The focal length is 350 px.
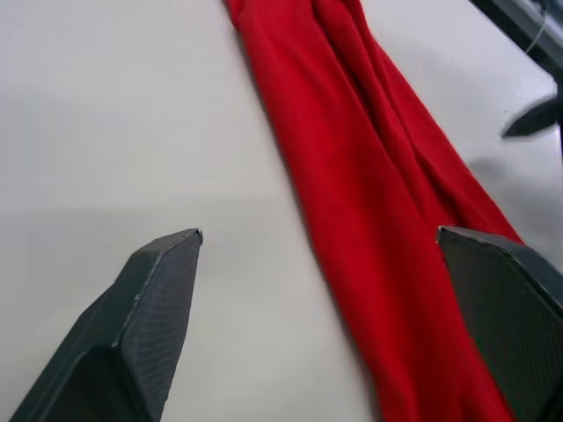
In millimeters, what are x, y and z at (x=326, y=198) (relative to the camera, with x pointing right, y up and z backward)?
(25, 7, -191)

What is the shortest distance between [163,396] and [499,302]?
0.237 feet

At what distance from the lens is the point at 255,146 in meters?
0.20

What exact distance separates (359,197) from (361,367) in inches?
3.71

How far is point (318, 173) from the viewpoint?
198 millimetres

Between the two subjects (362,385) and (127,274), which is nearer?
(127,274)

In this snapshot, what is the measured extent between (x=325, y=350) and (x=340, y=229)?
0.06m

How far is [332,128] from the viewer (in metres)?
0.22

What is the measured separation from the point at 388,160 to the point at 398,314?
96mm

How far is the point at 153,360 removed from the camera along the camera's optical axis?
0.212 ft

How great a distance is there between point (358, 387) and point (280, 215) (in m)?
0.09

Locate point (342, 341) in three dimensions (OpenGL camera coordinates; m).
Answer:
(0.027, -0.059, -0.154)

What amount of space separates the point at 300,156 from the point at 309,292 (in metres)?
0.08

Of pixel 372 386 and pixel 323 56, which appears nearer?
pixel 372 386

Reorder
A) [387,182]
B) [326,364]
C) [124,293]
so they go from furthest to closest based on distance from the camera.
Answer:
[387,182]
[326,364]
[124,293]

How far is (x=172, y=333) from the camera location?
0.08 meters

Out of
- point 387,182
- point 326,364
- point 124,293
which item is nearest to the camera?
point 124,293

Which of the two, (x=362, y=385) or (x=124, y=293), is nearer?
(x=124, y=293)

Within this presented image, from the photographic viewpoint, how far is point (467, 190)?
10.36 inches

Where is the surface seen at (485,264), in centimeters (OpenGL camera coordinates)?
(4.6, -1.2, -7.8)

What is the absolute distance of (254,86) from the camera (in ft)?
0.73

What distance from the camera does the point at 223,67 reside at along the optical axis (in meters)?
0.22

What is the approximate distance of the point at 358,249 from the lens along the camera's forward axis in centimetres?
18.3
